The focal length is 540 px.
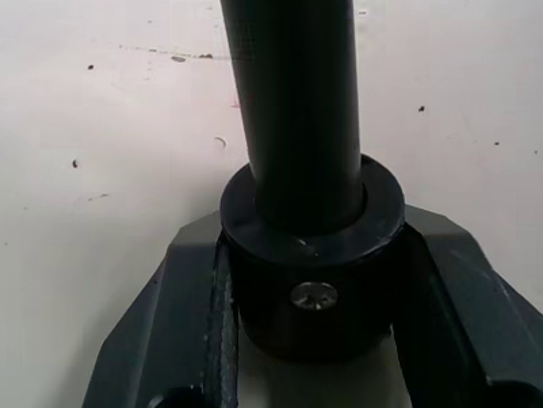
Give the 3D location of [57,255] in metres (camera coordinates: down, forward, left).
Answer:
(0.010, 0.105, 0.042)

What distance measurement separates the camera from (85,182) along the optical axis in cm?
11.7

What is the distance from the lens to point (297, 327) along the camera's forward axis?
8.1 centimetres

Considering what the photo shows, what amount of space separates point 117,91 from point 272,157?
0.080 meters

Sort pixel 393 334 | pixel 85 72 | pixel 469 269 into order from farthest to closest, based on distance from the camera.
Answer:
pixel 85 72 → pixel 393 334 → pixel 469 269

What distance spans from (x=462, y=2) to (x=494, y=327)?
13.3 cm

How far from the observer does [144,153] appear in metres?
0.123

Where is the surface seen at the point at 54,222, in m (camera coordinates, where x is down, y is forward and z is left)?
(0.004, 0.110, 0.045)

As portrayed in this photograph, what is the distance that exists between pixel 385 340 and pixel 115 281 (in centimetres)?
5.0

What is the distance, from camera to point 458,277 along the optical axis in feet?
0.229

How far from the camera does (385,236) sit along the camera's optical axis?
76 mm

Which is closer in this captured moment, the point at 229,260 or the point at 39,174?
the point at 229,260

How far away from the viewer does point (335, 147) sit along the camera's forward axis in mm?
72

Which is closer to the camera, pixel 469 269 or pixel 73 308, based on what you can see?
pixel 469 269

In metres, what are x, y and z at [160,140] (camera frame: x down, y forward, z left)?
(-0.015, 0.126, 0.027)

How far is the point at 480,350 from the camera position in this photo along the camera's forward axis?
6.3 centimetres

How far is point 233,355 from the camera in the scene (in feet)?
0.254

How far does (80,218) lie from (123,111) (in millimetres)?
34

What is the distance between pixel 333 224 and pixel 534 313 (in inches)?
1.09

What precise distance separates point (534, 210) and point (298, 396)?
63 millimetres

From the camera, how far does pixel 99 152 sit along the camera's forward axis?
0.403ft

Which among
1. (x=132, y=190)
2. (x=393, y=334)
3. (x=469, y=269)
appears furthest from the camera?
(x=132, y=190)
